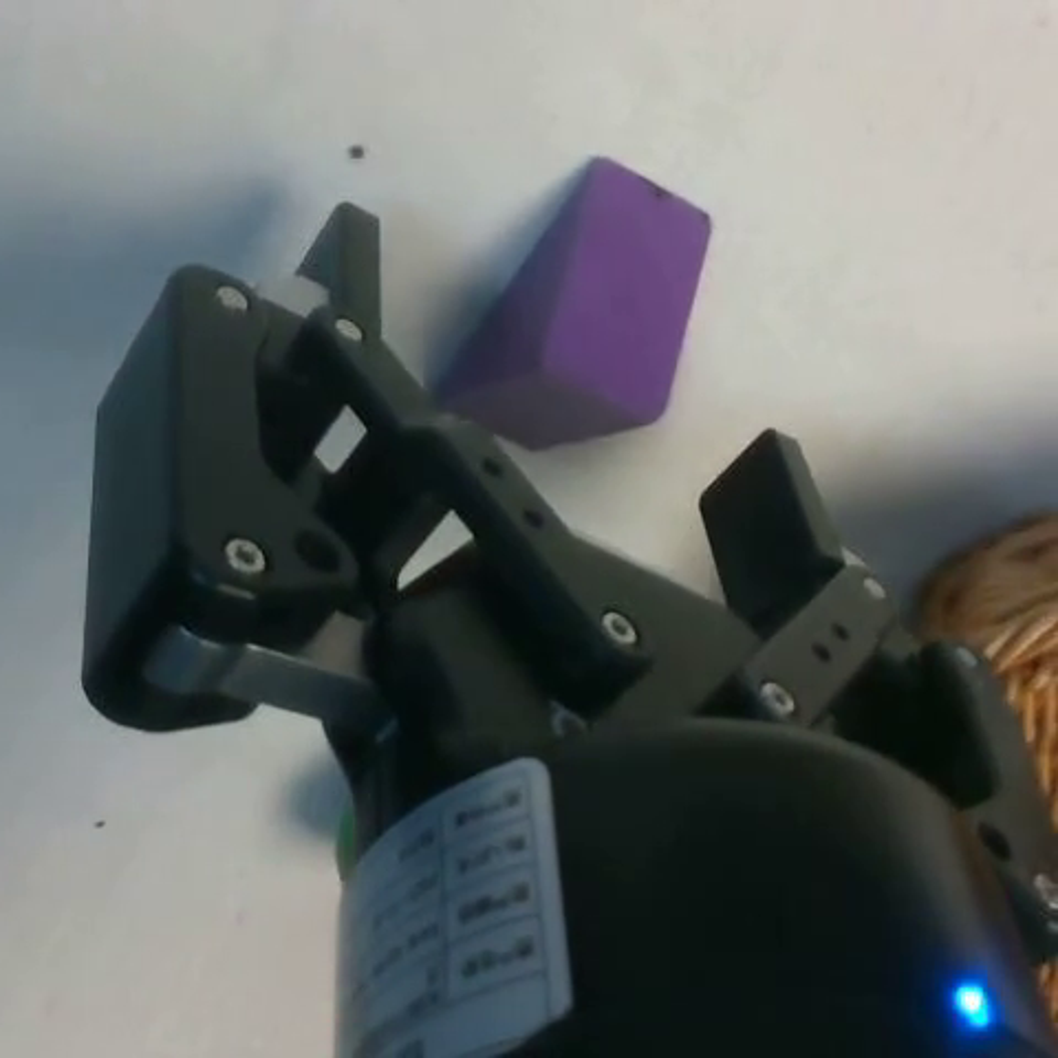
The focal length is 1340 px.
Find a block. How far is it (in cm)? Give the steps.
Location: (583, 309)
Opposite edges: (518, 444), (680, 200)
Apparent size = sqrt((680 - 518)^2 + (444 - 200)^2) = 293 px
Real size ≈ 5.5 cm
Depth = focal length * real size / apparent size = 1340 * 5.5 / 293 = 25.2 cm
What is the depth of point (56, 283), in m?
0.236
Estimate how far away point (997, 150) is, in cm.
24.7
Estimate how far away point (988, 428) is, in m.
0.289
